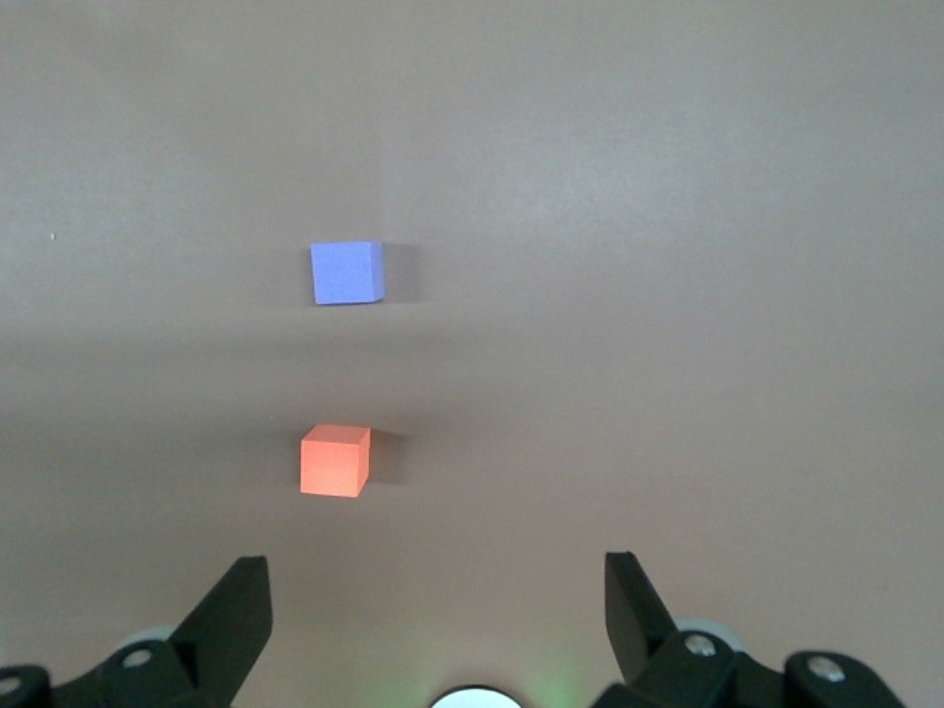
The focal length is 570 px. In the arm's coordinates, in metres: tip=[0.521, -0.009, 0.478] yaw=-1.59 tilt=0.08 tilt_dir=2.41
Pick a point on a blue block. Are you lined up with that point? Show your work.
Blue block: at (345, 269)
Going straight down, the gripper lands at: (483, 335)
Error right in the image: about -0.134 m
Error up in the image: about 0.075 m
Image right, in the arm's axes = (cos(yaw), sin(yaw)) = (cos(-1.59), sin(-1.59)) = (-0.019, -1.000)
Image up, in the arm's axes = (-sin(yaw), cos(yaw)) = (1.000, -0.019)
Move = error right * image right + error up * image up = -0.134 * (-0.019, -1.000) + 0.075 * (1.000, -0.019) = (0.078, 0.133) m
Target = tip + move = (0.521, -0.009) + (0.078, 0.133) = (0.599, 0.124) m
Length of the move = sqrt(0.078^2 + 0.133^2) = 0.154 m
Lined up (within 0.02 m)? 0.154 >= 0.02, so no
